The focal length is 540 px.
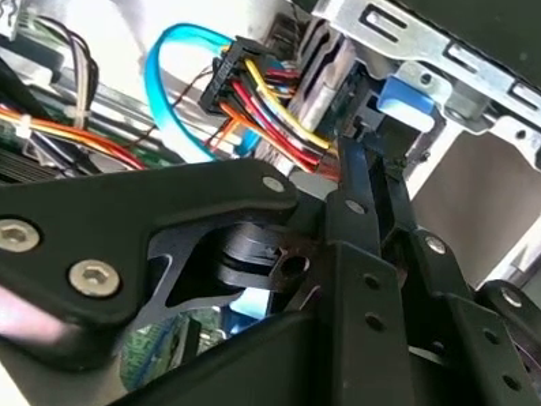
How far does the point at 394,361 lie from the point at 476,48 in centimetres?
9.2

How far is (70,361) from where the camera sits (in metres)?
0.071

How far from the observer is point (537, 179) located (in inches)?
7.35

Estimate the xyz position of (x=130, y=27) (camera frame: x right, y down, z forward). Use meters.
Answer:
(-0.077, -0.097, 0.306)

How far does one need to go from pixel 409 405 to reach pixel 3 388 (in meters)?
0.052

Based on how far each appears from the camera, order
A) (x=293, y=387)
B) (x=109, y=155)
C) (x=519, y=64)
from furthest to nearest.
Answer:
(x=109, y=155), (x=519, y=64), (x=293, y=387)

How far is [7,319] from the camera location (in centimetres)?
6.9

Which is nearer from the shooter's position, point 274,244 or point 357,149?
point 274,244

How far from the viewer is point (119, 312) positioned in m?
0.070

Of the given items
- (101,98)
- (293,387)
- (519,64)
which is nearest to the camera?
(293,387)

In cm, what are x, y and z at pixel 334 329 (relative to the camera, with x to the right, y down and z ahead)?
(0.9, 1.8, 7.8)

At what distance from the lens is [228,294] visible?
0.117m

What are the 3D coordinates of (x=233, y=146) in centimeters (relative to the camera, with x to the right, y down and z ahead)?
(-1.7, -2.7, 26.5)

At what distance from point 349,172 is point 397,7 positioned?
0.142 feet

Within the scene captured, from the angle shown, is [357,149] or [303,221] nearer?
[303,221]

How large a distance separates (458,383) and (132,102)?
11.07 inches

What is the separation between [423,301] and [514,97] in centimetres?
7.3

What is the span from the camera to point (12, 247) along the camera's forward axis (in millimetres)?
72

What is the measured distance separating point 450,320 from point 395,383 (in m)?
0.028

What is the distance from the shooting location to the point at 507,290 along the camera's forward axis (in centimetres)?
11.7

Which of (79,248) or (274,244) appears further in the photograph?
(274,244)

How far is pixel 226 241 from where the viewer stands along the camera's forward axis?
110mm

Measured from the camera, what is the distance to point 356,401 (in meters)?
0.066
